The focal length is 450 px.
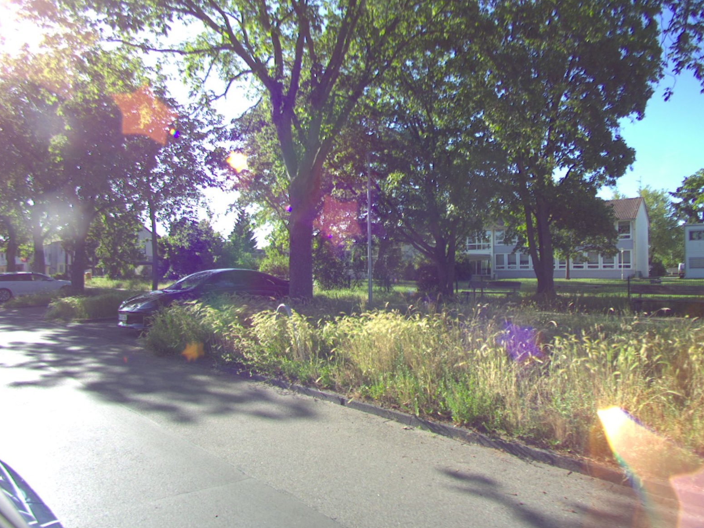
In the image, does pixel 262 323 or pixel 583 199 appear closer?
pixel 262 323

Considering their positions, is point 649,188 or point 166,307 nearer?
point 166,307

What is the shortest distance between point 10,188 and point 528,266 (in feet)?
189

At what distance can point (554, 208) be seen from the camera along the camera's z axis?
1588 centimetres

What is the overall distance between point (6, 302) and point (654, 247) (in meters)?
85.9

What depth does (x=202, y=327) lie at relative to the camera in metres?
7.76

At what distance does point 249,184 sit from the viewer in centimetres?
2144

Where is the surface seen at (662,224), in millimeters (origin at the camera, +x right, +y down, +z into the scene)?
(50874, -6343, 71720)

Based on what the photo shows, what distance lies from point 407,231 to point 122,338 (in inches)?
492

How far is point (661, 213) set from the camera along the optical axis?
69022 mm

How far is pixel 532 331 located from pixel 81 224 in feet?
77.4

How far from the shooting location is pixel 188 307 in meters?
9.36

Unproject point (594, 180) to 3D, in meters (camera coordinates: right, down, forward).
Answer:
(10.08, -3.35, 18.24)

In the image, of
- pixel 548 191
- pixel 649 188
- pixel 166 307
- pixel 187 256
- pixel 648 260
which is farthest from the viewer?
pixel 649 188

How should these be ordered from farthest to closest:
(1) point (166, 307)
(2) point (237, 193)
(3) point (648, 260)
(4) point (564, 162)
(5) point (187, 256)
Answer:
(3) point (648, 260) > (5) point (187, 256) > (2) point (237, 193) > (4) point (564, 162) > (1) point (166, 307)

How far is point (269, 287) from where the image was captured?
12.6 meters

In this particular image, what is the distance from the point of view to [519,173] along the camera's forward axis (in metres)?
13.8

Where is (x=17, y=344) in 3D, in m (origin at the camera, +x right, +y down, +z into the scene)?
(-7.08, 1.65, 9.87)

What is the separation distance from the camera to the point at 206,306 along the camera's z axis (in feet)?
27.3

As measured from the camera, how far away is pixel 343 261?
22.6 m

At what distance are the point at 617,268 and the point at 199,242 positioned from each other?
49349 mm

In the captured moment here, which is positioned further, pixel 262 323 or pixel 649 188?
pixel 649 188

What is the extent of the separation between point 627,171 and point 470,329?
12.2 m
